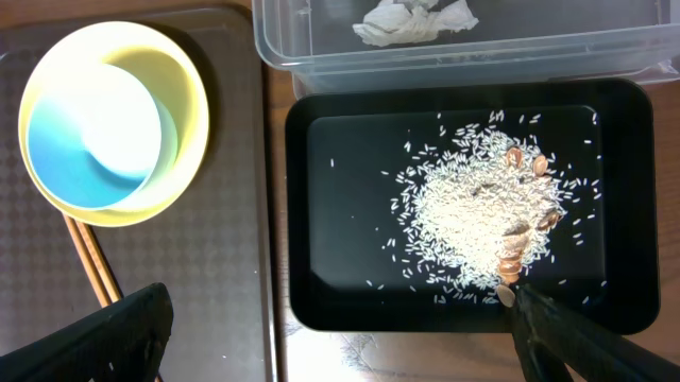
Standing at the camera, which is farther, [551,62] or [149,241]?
[149,241]

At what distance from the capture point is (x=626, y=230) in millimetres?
267

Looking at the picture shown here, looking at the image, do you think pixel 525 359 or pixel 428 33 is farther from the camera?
pixel 428 33

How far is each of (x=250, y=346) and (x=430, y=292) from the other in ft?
0.56

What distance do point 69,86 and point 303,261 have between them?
0.852ft

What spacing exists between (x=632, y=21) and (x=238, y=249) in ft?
1.28

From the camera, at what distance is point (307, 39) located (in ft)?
1.02

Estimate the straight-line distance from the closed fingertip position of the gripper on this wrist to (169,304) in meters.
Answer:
0.05

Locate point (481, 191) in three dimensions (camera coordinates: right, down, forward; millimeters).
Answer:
(124, 2, 294)

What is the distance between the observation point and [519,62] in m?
0.23

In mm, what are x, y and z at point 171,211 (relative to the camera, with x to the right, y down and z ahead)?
(-157, 21, 327)

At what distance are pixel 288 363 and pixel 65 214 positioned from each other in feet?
0.85

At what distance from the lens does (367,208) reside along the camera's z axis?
30.7cm

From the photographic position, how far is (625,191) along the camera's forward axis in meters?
0.27

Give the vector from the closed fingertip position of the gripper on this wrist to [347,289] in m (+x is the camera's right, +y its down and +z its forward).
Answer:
(0.010, 0.055, 0.214)

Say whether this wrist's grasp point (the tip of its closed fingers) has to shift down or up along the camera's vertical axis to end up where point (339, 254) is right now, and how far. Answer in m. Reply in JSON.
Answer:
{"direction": "down", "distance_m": 0.023}

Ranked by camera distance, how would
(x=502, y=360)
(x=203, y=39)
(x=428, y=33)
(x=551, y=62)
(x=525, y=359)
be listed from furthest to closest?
(x=203, y=39) > (x=502, y=360) > (x=428, y=33) > (x=551, y=62) > (x=525, y=359)

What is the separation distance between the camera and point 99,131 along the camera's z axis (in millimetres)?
331

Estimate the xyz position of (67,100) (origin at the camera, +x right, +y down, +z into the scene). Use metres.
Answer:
(-0.243, -0.080, 0.307)

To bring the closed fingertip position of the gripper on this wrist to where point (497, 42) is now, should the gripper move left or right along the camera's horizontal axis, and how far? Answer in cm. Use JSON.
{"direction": "right", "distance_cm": 9.8}

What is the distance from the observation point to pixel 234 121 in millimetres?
321

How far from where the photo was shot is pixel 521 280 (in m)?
0.29

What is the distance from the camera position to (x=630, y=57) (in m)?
0.26

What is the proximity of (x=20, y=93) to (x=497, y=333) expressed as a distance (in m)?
0.51

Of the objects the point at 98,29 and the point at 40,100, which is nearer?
the point at 40,100

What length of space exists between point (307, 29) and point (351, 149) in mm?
116

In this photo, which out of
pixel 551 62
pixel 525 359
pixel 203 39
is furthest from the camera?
pixel 203 39
